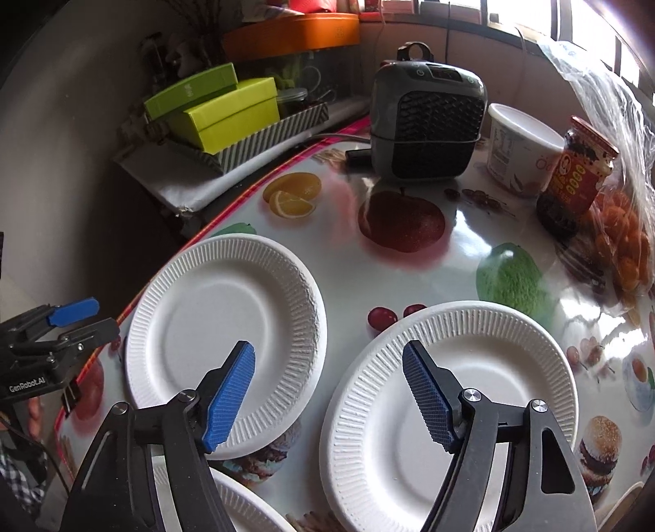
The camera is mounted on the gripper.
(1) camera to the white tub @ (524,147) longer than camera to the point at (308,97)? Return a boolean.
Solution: False
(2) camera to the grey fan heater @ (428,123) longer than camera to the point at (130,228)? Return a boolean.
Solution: False
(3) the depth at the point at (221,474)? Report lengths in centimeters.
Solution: 10.9
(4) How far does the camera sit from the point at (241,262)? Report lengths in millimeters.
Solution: 194
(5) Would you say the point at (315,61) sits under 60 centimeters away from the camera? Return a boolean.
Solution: True
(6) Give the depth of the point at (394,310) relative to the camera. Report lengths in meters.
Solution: 0.172
